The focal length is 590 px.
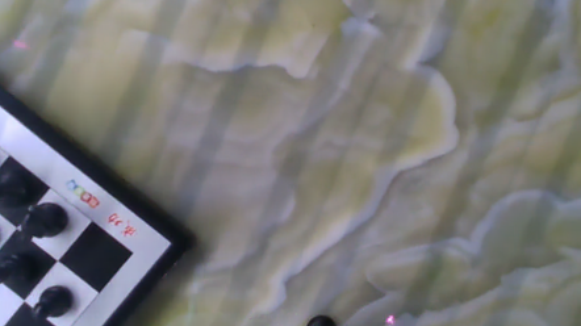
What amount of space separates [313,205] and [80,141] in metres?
0.111

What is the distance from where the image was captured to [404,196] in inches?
11.03

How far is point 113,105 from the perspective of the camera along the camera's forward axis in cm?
27.9

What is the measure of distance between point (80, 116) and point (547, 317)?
0.240 m

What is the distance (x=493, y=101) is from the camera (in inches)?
11.04

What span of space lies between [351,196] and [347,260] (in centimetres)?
3.1

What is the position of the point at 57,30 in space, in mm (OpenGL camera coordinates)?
(-106, 60, -278)

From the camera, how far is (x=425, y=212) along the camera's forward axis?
0.919 feet

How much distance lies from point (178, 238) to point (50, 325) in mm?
65

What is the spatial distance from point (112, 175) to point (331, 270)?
0.110 meters

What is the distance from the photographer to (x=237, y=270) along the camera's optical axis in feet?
0.917

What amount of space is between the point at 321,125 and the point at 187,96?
0.064 metres

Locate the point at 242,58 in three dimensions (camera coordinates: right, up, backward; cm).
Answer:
(-2.2, 4.9, -28.0)

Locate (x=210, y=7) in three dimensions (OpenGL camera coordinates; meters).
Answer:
(-0.037, 0.072, -0.279)

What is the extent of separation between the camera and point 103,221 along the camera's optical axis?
0.860 ft

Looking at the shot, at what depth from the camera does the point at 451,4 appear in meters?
0.280

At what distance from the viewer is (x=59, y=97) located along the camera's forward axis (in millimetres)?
278

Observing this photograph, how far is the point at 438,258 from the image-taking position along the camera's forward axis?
28.0 cm
